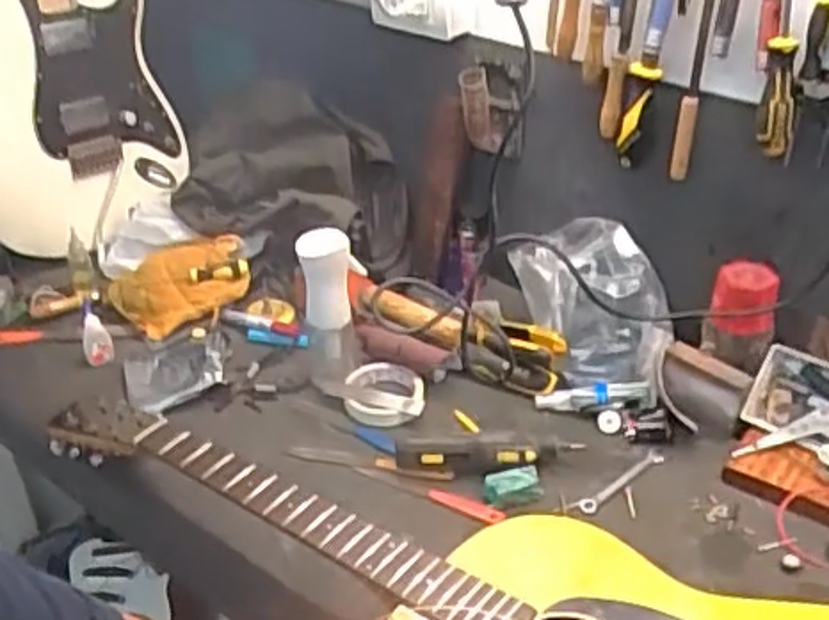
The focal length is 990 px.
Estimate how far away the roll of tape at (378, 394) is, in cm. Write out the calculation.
Opposite edges: (340, 394), (424, 394)
Actual span ≈ 9.9 cm
Span in pixels = 424 - 340 = 84 px
Distance from the camera = focal length * actual span / span in pixels = 990 * 9.9 / 84 = 116.7 cm
